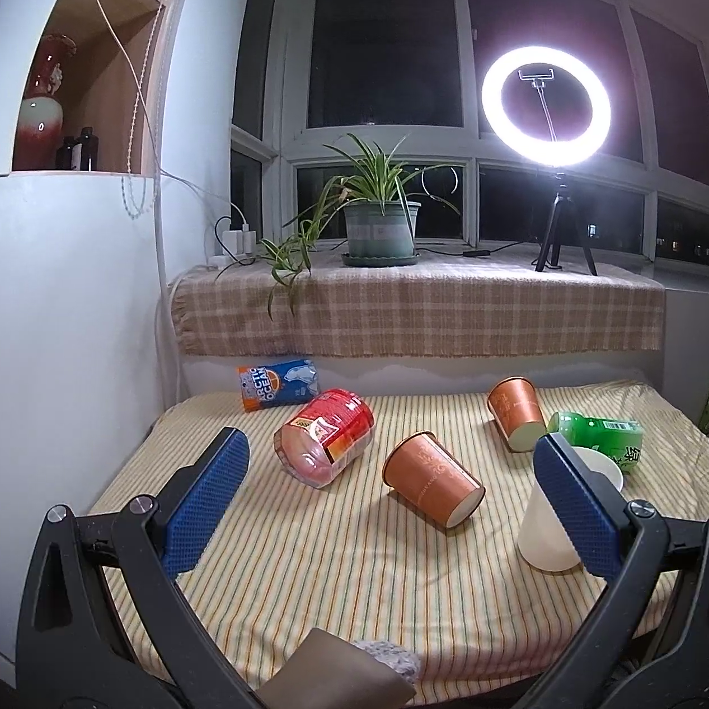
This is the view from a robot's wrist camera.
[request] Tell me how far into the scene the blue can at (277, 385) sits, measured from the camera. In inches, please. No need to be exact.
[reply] The depth of the blue can at (277, 385) is 19 inches.
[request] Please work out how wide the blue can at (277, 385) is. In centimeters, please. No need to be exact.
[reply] The width of the blue can at (277, 385) is 6 centimeters.
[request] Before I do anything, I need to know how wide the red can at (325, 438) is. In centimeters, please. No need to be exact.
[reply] The width of the red can at (325, 438) is 8 centimeters.
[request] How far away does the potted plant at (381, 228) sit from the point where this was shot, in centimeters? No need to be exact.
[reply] From where the picture was taken, the potted plant at (381, 228) is about 57 centimeters away.
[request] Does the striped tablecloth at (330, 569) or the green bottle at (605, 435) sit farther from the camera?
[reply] Of the striped tablecloth at (330, 569) and the green bottle at (605, 435), the one farther from the camera is the green bottle.
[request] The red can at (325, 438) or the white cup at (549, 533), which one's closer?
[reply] Measured from the camera, the closer of the white cup at (549, 533) and the red can at (325, 438) is the white cup.
